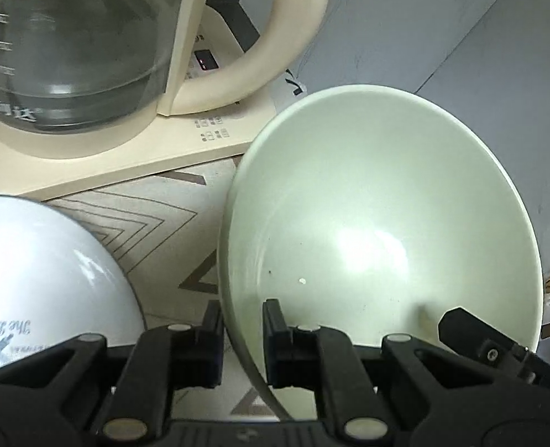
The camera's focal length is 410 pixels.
the pale green bowl located at (383,224) vs the patterned cloth located at (151,224) farther: patterned cloth
the spot at pixel (151,383) camera depth (cm): 7
range the spot at pixel (151,383) to the spot at pixel (431,31) (cm): 76
range to the spot at pixel (461,113) (cm): 79
the spot at pixel (176,31) depth from viewpoint (cm): 19
camera range to the spot at pixel (117,313) (cm): 20
the spot at pixel (202,266) distance to camera (cm): 25
